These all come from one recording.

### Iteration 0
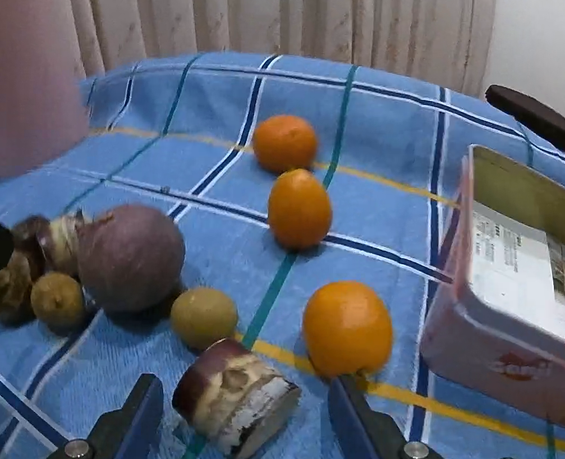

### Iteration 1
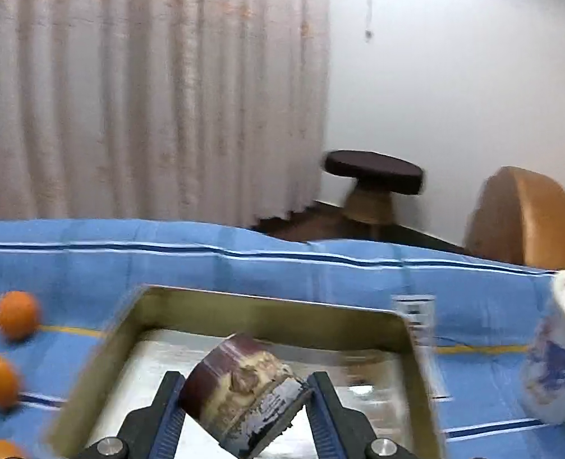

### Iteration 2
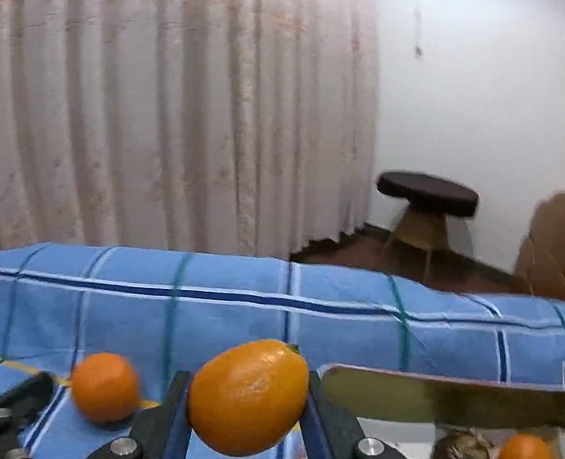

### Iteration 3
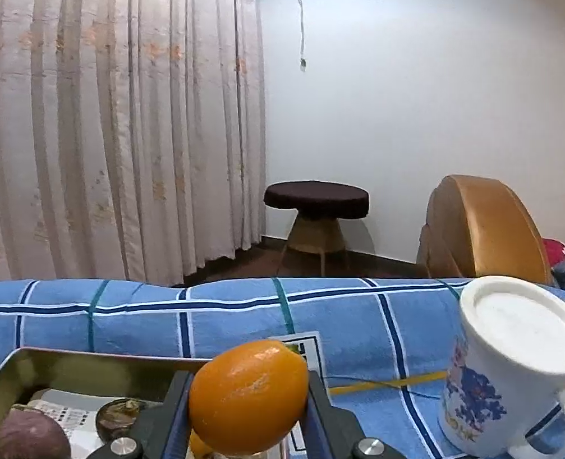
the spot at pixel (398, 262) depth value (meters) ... 2.355
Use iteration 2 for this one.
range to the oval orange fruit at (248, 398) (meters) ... 0.083
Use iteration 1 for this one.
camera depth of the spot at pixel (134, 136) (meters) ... 1.194
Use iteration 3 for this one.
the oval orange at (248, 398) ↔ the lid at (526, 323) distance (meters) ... 0.181
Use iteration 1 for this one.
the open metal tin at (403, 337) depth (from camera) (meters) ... 0.228
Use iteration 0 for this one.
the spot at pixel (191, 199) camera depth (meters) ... 0.217
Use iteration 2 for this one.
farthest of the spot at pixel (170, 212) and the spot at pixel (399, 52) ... spot at pixel (399, 52)
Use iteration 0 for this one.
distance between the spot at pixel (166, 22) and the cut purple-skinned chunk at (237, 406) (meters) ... 1.016
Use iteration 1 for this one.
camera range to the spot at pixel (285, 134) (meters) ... 2.026
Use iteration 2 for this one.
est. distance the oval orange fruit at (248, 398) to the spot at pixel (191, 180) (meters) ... 1.214
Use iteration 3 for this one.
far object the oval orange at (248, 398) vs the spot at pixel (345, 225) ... spot at pixel (345, 225)
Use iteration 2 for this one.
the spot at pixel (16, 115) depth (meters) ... 0.662
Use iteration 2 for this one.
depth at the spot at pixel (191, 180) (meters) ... 1.232
